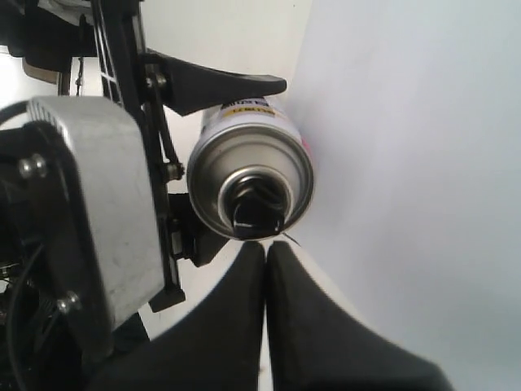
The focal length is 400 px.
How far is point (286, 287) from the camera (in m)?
0.087
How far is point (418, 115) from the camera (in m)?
0.199
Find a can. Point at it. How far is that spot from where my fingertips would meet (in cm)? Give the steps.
Where the fingertips would meet: at (265, 291), depth ≈ 12.0 cm
Can: at (250, 177), depth ≈ 14.9 cm
Ahead = object depth - fingertip depth = 14.9 - 12.0 = 2.9 cm
Right of the fingertips ≈ -0.5 cm
Down from the fingertips ≈ -3.4 cm
Total distance = √(ahead² + right² + down²) = √(2.9² + (-0.5)² + (-3.4)²) = 4.5 cm
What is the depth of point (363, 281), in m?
0.228
